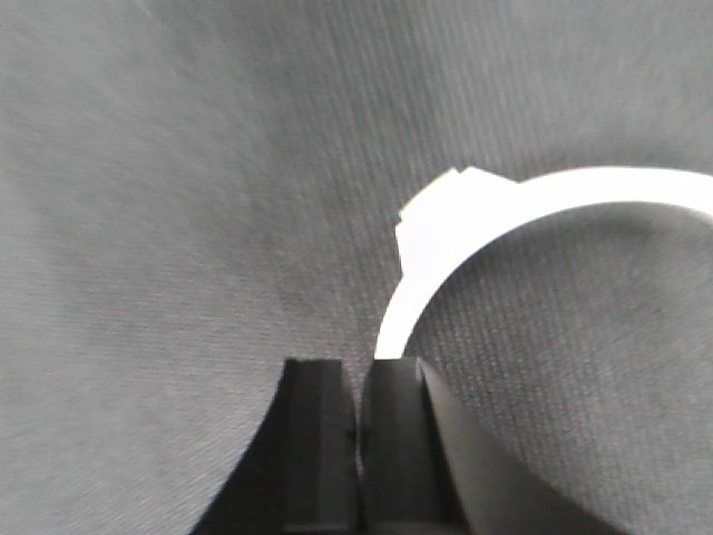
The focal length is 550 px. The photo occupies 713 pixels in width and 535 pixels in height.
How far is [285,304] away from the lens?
0.495ft

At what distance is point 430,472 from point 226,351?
0.09m

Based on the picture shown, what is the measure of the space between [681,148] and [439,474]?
104 mm

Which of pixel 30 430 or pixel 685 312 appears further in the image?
pixel 30 430

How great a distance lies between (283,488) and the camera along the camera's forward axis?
0.240 feet

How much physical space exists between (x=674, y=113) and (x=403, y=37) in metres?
0.07

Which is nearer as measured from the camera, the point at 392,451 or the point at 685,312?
the point at 392,451

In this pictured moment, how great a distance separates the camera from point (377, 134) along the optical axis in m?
0.14

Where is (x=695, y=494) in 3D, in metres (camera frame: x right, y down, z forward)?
(0.089, 0.064, 0.144)

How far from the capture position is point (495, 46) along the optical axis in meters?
0.13

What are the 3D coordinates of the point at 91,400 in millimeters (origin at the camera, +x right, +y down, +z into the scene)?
(-76, 44, 163)

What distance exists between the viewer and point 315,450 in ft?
0.27

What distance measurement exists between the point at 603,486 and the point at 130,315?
0.14 m

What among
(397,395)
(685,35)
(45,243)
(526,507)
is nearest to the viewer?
(526,507)

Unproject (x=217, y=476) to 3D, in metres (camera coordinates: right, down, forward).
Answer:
(-0.040, 0.066, 0.163)

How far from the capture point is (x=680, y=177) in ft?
0.44

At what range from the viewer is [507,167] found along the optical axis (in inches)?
5.44

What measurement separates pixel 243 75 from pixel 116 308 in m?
0.07

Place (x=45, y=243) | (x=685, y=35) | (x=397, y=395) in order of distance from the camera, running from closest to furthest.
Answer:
(x=397, y=395)
(x=685, y=35)
(x=45, y=243)

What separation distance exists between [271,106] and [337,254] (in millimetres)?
42

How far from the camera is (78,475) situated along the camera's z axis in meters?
0.17

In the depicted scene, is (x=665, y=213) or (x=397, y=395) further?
(x=665, y=213)

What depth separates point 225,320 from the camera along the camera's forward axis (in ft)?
0.50
